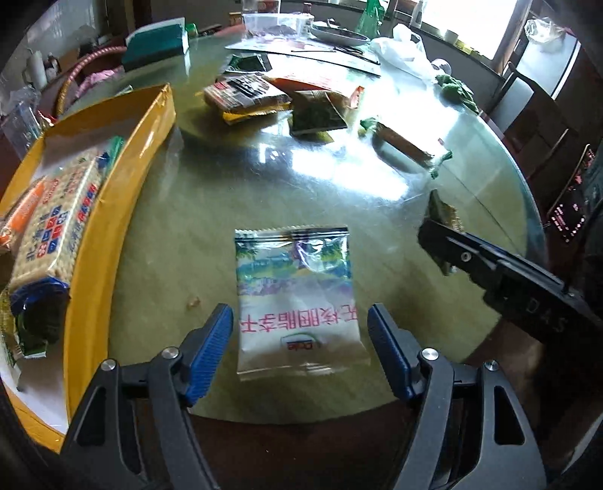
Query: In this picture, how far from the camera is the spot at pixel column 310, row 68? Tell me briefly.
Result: About 298 mm from the camera.
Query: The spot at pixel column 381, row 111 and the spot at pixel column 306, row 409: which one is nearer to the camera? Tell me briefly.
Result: The spot at pixel column 306, row 409 is nearer the lens.
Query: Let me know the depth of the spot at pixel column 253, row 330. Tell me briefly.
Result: The depth is 107 mm.
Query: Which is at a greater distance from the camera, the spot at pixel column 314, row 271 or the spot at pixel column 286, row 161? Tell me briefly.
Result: The spot at pixel column 286, row 161 is the more distant one.
